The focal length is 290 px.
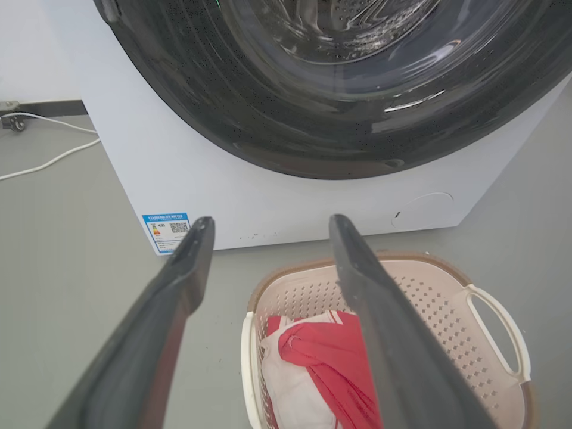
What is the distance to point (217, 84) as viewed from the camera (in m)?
0.298

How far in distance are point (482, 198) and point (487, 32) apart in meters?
0.508

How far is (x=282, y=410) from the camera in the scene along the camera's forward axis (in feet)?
1.166

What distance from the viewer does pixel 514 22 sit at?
11.61 inches

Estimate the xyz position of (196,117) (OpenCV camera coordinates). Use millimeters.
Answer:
(-96, -106, 309)

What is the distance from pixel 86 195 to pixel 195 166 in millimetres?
459

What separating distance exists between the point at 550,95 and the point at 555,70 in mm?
103

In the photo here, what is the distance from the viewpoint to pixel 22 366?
1.447 feet

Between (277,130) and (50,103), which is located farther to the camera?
(50,103)

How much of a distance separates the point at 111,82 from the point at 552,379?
2.443 ft

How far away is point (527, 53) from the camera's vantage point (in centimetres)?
31.0

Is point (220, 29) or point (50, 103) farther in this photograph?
point (50, 103)

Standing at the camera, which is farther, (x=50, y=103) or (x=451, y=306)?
(x=50, y=103)

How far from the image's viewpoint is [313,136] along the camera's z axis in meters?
0.362

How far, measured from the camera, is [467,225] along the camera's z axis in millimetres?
659

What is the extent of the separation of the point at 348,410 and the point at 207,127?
1.194ft

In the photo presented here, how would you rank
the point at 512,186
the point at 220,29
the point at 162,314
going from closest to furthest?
1. the point at 162,314
2. the point at 220,29
3. the point at 512,186

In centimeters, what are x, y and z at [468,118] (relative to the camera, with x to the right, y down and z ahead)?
(22.8, -12.0, 36.1)

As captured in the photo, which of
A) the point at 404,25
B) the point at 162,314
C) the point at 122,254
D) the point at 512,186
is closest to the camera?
the point at 162,314

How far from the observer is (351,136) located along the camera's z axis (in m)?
0.369

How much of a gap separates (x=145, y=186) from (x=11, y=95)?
2.750 ft

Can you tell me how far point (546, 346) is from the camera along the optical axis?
0.486m

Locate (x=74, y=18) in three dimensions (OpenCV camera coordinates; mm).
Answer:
(-196, -182, 250)
